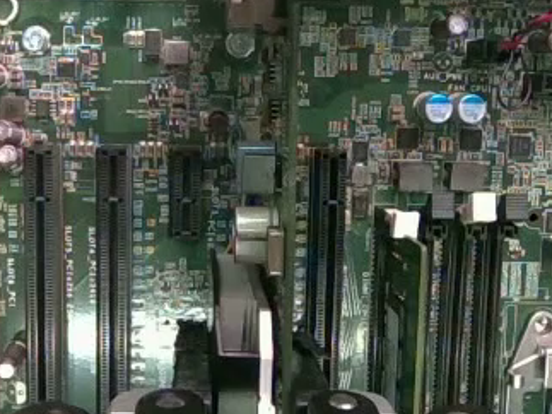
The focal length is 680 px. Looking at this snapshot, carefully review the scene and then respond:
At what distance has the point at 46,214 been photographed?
0.191 metres

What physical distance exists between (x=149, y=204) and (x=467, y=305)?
9.9 centimetres

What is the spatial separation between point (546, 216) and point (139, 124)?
123mm

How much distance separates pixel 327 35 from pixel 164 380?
0.112 meters

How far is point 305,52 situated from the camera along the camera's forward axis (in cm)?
19.3

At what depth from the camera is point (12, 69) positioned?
18.4 centimetres

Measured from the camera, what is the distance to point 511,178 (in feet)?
0.675

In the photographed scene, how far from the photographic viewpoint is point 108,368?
20.2cm

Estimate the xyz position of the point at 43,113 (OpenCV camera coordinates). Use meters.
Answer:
(-0.067, -0.027, 0.186)

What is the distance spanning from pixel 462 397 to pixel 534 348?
2.6cm

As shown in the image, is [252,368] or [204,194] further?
[204,194]

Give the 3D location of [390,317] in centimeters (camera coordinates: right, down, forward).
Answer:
(3.2, 3.1, 19.9)

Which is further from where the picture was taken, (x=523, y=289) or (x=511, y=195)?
(x=523, y=289)

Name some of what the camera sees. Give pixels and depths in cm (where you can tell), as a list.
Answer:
- motherboard (180, 82): 19.0 cm
- gpu (243, 337)

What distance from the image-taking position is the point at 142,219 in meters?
0.196

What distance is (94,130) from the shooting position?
0.190 m

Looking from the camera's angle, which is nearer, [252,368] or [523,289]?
[252,368]

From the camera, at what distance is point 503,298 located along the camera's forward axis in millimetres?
213
